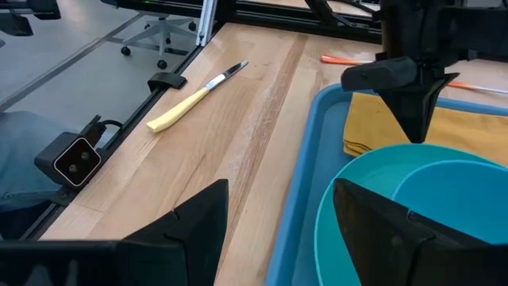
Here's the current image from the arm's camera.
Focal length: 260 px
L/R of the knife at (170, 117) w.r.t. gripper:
left
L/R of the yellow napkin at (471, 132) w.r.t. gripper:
right
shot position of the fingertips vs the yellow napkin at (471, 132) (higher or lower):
lower
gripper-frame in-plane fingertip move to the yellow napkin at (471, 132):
10.8in right, 1.8in down
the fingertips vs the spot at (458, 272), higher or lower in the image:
higher
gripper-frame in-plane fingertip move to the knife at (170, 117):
4.9in left, 1.3in down
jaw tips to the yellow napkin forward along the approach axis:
8.8in
